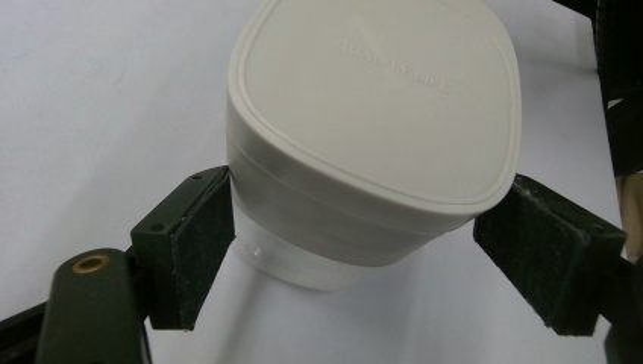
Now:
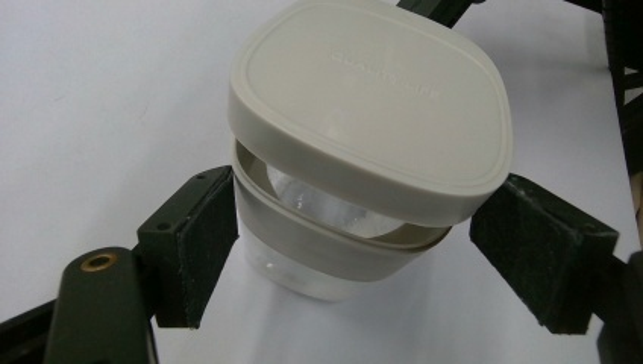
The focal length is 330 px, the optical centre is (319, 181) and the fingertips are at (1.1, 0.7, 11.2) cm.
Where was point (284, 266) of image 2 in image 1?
[272, 250]
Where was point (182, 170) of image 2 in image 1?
[161, 144]
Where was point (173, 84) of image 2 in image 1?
[154, 51]
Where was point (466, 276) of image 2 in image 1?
[457, 270]
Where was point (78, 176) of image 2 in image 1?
[41, 144]
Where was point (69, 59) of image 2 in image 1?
[33, 15]
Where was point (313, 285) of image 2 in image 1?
[304, 274]
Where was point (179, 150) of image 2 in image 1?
[159, 123]
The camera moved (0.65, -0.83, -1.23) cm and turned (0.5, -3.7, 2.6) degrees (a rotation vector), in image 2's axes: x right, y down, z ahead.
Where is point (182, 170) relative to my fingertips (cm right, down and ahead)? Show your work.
In image 1: (161, 144)
Lens distortion: small
With the camera's turn undone = (161, 144) rotated by (-0.5, 3.7, -2.6) degrees = (185, 154)
Disparity in y = 154 - 170 = -16 px
Pixels from centre = 154 - 181 = -27 px
Depth = (focal length × move down - pixels from centre × move ahead) / disparity = (330 × (-0.83) - (-27) × (-1.23)) / (-16) = (-273.9 - 33.21) / (-16) = -307.11 / (-16) = 19.2 cm
Right of the camera = (x - centre x) × depth / focal length = (182 - 319) × 19.2 / 330 = -8.0 cm
Down from the camera = (y - centre y) × depth / focal length = (170 - 181) × 19.2 / 330 = -0.6 cm
From the fingertips = (right, down, depth) - fingertips = (-8.0, -0.6, 19.2) - (1.1, 0.7, 11.2) = (-9.1, -1.3, 8.0) cm
Would the fingertips close on that exact spot? no
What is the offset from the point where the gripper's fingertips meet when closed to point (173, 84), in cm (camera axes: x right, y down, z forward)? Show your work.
In image 1: (154, 51)
Lens distortion: small
With the camera's turn undone = (154, 51) rotated by (-0.5, 3.7, -2.6) degrees = (175, 65)
Disparity in y = 65 - 84 = -19 px
Pixels from centre = 65 - 181 = -116 px
Depth = (focal length × move down - pixels from centre × move ahead) / disparity = (330 × (-0.83) - (-116) × (-1.23)) / (-19) = (-273.9 - 142.68) / (-19) = -416.58 / (-19) = 21.9 cm
Right of the camera = (x - centre x) × depth / focal length = (173 - 319) × 21.9 / 330 = -9.7 cm
Down from the camera = (y - centre y) × depth / focal length = (84 - 181) × 21.9 / 330 = -6.4 cm
From the fingertips = (right, down, depth) - fingertips = (-9.7, -6.4, 21.9) - (1.1, 0.7, 11.2) = (-10.8, -7.1, 10.7) cm
Would the fingertips close on that exact spot? no
